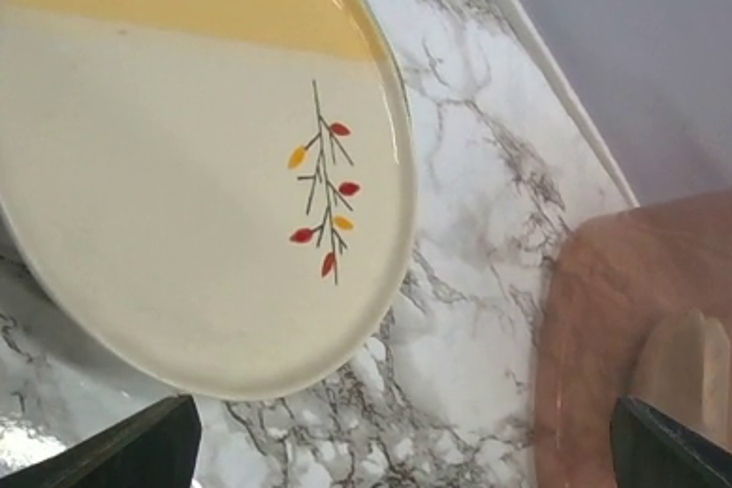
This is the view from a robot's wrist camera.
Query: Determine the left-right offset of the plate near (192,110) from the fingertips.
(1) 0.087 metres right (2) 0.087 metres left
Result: 2
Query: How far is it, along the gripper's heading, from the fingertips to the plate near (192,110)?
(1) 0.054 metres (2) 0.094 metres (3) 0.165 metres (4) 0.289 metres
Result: 3
